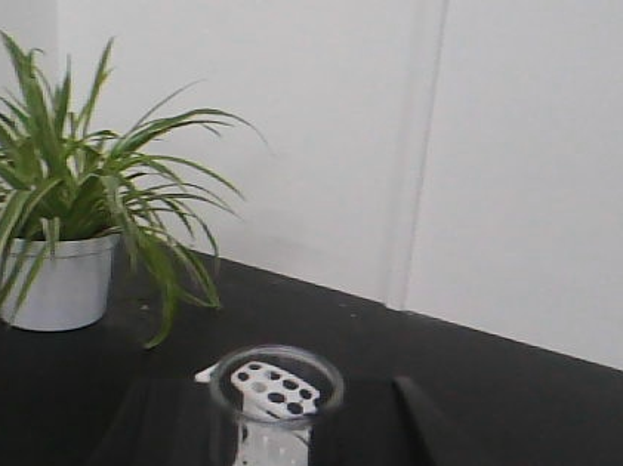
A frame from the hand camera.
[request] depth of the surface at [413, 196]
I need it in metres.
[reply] About 1.141 metres.
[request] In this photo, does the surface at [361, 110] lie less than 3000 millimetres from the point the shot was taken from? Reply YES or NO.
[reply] YES
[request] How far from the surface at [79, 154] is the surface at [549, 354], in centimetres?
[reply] About 71.8 centimetres, straight-line.
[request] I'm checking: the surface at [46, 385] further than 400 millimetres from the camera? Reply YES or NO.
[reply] YES
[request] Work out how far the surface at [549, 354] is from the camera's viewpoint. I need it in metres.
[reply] That's 1.076 metres.
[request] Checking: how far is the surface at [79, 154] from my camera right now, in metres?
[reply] Maybe 0.958 metres.
